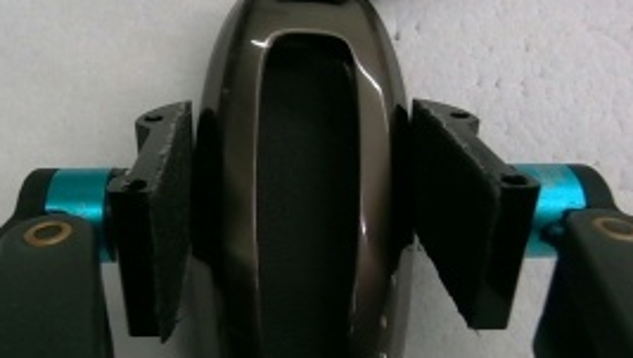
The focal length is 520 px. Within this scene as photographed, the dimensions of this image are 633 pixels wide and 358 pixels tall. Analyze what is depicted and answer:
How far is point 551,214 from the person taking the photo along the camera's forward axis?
0.271 ft

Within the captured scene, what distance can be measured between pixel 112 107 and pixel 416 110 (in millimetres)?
65

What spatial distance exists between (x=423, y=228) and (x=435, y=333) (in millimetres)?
26

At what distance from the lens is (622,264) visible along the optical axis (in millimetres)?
68

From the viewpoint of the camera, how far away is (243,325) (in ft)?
0.27

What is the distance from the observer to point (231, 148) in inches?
3.45

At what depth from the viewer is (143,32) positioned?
11.6cm

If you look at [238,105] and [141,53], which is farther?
[141,53]

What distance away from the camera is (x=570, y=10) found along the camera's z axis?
130mm

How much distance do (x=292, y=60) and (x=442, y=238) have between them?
4.1 centimetres

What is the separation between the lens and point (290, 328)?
8.5cm

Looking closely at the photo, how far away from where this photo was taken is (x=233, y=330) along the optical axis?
84mm

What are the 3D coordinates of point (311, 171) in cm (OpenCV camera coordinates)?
(-0.1, -0.1, 9.2)

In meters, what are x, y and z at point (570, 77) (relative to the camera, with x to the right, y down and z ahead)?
(0.058, -0.024, 0.125)

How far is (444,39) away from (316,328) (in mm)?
75

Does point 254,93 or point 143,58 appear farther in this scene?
point 143,58

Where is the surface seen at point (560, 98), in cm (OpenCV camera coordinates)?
(5.5, -1.8, 12.4)

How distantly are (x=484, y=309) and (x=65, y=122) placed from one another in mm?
91

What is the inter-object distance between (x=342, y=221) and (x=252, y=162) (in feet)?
0.06

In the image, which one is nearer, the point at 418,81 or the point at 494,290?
the point at 494,290

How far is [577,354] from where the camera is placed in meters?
0.07
